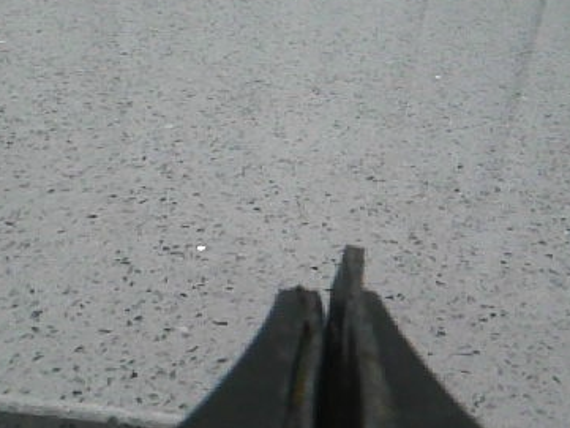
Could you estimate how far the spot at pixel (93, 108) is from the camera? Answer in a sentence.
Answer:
Measured from the camera, the spot at pixel (93, 108) is 33.1 centimetres away.
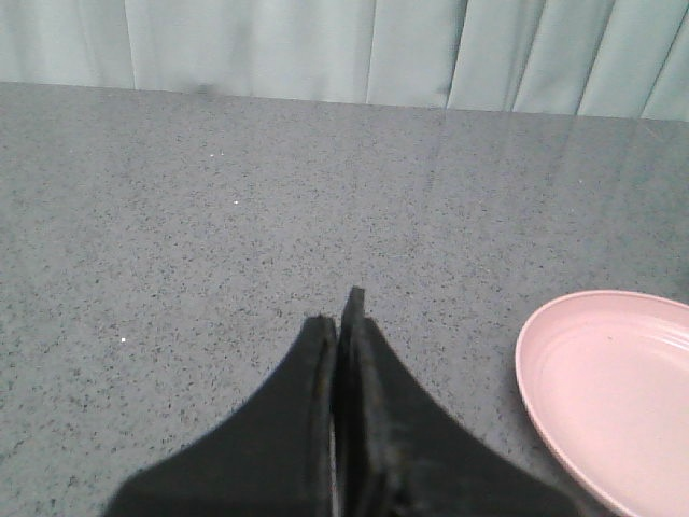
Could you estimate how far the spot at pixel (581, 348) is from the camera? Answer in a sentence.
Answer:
Measured from the camera, the spot at pixel (581, 348) is 37.9 centimetres away.
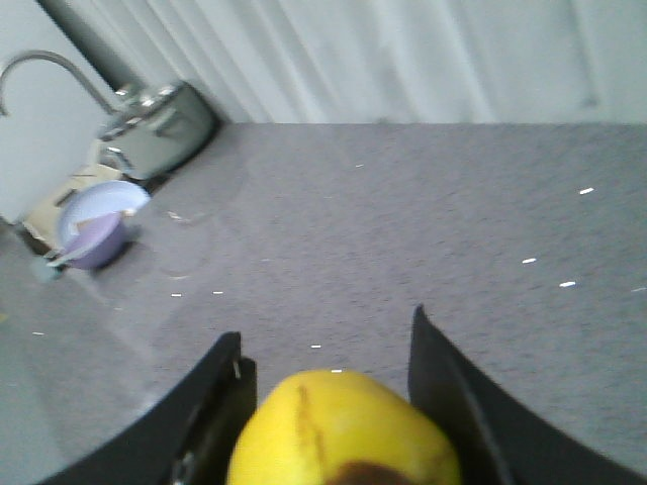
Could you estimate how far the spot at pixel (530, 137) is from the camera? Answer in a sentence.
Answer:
Measured from the camera, the spot at pixel (530, 137) is 60.4 centimetres away.
